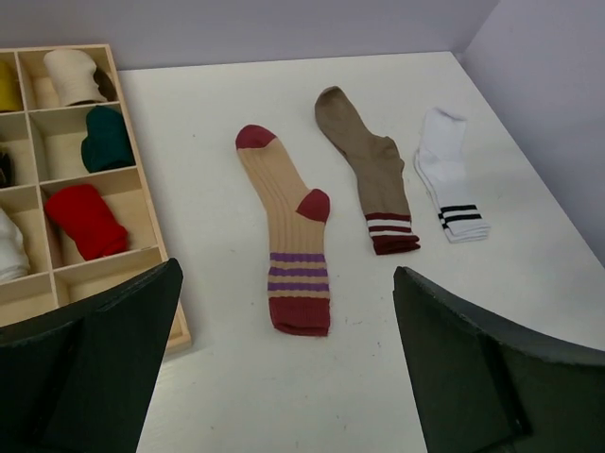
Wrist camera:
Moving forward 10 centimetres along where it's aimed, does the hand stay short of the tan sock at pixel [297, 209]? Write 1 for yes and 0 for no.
1
